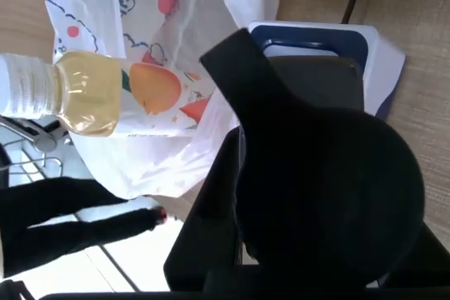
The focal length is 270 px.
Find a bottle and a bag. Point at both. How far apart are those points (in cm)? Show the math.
Bottle: at (113, 97), depth ~ 18.6 cm
Bag: at (160, 32), depth ~ 30.4 cm
Gap across the image ~ 9.6 cm
Depth gap = 30.4 - 18.6 = 11.8 cm
Distance = sqrt(gap across the image**2 + depth gap**2) = sqrt(9.6**2 + 11.8**2) = 15.2 cm
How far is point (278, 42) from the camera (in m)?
0.17
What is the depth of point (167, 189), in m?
0.29
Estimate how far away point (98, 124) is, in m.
0.18
